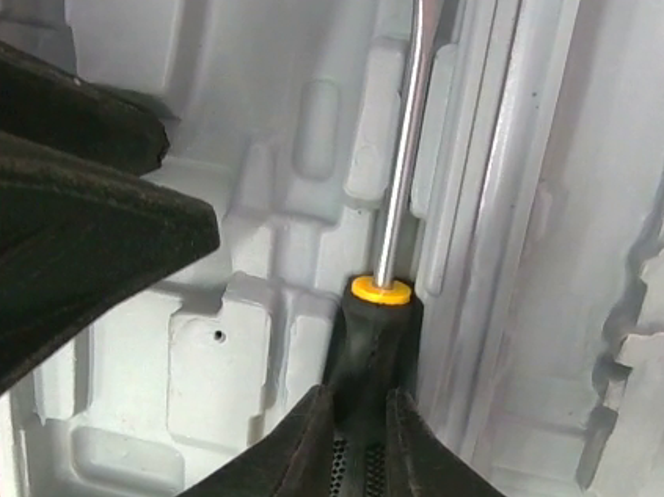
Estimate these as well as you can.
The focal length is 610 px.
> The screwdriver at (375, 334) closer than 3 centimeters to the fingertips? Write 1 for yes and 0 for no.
1
